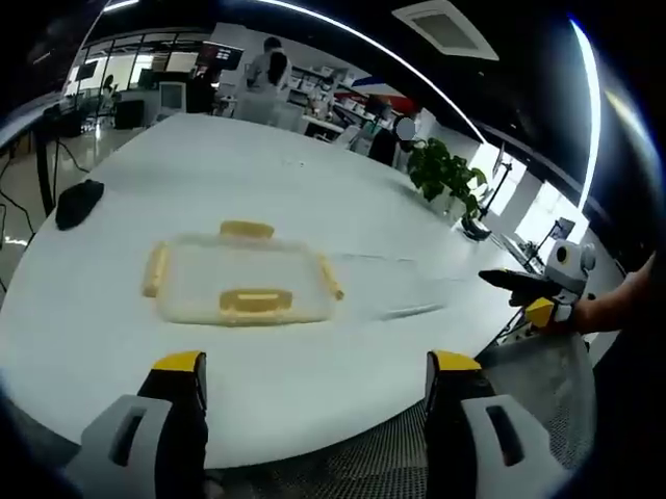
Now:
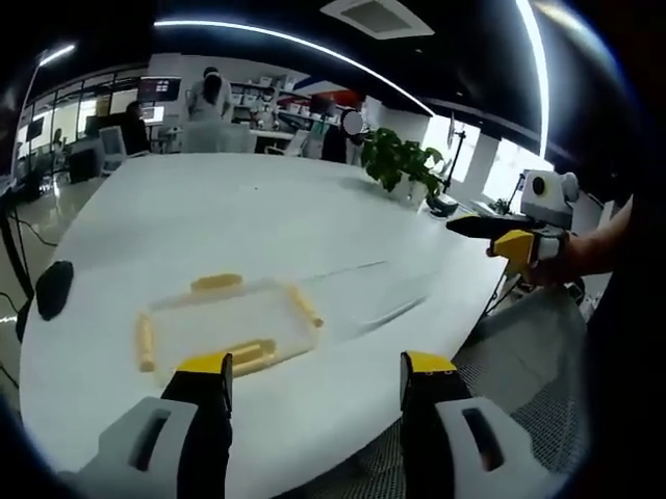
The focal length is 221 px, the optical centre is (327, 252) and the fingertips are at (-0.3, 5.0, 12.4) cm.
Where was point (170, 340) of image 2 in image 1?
[185, 271]
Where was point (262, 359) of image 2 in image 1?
[275, 313]
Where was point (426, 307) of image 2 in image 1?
[444, 314]
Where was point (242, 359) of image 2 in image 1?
[255, 307]
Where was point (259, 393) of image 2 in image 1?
[267, 348]
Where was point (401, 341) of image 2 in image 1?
[417, 339]
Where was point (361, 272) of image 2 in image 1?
[389, 264]
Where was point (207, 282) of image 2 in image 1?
[238, 226]
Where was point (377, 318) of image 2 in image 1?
[395, 309]
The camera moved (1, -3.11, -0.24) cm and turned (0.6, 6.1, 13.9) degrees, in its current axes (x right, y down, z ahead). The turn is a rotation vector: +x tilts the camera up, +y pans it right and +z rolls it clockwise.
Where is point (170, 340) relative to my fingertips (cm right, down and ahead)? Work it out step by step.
In image 1: (185, 271)
Lens distortion: too large to triangulate
Depth by eye: about 16.6 cm
Right of the camera: about -15.6 cm
Down from the camera: about 8.8 cm
From the fingertips = (right, down, depth) - fingertips = (-15.6, 8.8, 16.6) - (-0.3, 5.0, 12.4) = (-15.3, 3.8, 4.2) cm
Between the fingers? no
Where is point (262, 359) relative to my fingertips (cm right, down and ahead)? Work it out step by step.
In image 1: (275, 313)
Lens distortion: too large to triangulate
Depth by eye: about 17.5 cm
Right of the camera: about -5.7 cm
Down from the camera: about 9.6 cm
From the fingertips = (right, down, depth) - fingertips = (-5.7, 9.6, 17.5) - (-0.3, 5.0, 12.4) = (-5.4, 4.6, 5.1) cm
Between the fingers? no
